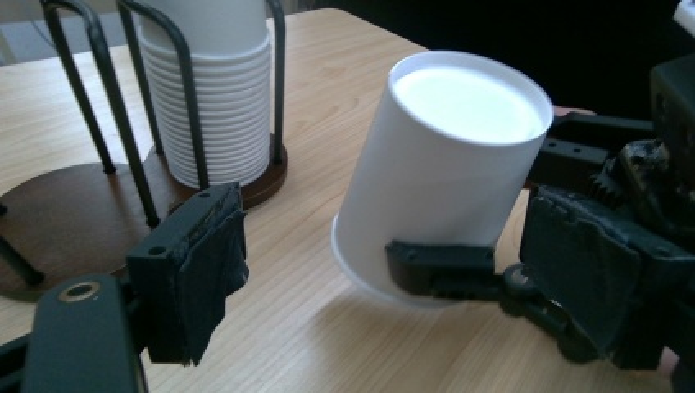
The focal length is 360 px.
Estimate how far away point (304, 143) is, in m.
0.329
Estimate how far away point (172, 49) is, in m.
0.187
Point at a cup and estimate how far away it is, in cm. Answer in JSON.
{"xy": [454, 205], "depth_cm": 13.0}
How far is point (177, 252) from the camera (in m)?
0.069
